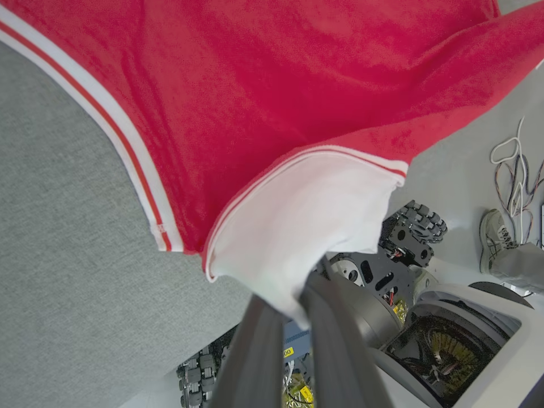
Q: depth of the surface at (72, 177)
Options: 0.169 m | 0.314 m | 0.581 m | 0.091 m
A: 0.169 m
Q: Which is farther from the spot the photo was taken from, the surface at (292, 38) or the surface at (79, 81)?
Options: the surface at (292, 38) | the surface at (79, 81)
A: the surface at (292, 38)
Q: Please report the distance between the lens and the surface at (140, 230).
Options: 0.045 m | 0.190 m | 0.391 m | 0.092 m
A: 0.190 m
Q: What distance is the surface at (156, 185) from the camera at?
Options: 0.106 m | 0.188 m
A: 0.188 m
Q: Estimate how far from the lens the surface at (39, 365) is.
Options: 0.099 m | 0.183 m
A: 0.183 m
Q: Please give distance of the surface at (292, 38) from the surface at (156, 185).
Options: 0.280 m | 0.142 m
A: 0.142 m
